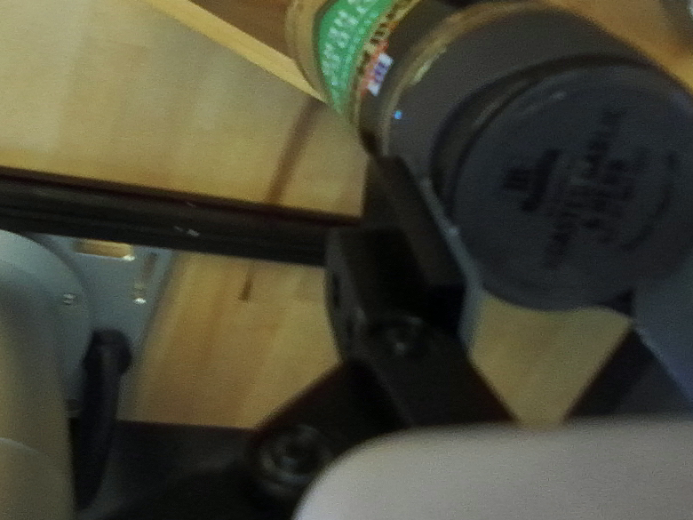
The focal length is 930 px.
Range to the dark-lidded spice jar at (497, 78)?
Options: 69mm | 141mm | 99mm
141mm
Where along the depth axis is the point at (203, 396), counting from the camera?
Options: 928mm | 521mm
521mm
Need depth of the point at (340, 60) from the camera.
Options: 284mm | 177mm | 110mm
177mm
Which object has the greater depth, the point at (322, 145) or the point at (21, 384)?
Options: the point at (21, 384) | the point at (322, 145)
the point at (322, 145)
